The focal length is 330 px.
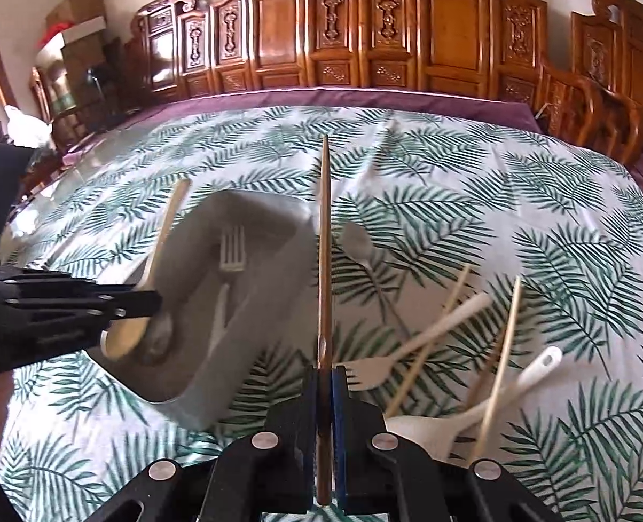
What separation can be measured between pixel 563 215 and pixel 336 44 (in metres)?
1.114

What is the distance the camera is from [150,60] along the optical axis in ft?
4.530

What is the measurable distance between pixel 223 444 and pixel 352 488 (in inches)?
6.35

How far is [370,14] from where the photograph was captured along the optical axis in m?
0.968

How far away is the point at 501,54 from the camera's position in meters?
0.861

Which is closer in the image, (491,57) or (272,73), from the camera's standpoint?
(491,57)

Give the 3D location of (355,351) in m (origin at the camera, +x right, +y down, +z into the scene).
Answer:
(0.025, 0.065, 0.232)

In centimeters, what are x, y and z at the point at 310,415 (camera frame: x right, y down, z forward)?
(-0.3, 4.4, 8.8)

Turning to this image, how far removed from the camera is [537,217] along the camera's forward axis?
32.2 cm

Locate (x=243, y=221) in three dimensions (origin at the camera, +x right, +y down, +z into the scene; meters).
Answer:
(-0.078, -0.040, 0.321)

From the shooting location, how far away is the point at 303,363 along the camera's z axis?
22.8 cm

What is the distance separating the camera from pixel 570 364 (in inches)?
7.66

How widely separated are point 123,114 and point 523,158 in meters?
1.864

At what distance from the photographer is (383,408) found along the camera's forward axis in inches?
7.79

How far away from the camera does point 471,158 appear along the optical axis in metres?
0.428

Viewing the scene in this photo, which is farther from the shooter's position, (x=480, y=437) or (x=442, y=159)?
(x=442, y=159)

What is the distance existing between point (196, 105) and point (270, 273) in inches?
53.00

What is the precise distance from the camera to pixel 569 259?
0.269m

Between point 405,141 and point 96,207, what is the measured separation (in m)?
0.518

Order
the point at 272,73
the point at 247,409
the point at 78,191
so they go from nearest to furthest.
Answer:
the point at 247,409 < the point at 78,191 < the point at 272,73

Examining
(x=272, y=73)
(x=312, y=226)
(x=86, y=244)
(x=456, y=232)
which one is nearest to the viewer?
(x=312, y=226)

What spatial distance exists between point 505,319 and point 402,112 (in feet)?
1.560

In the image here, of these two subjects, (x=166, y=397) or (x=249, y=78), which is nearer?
(x=166, y=397)
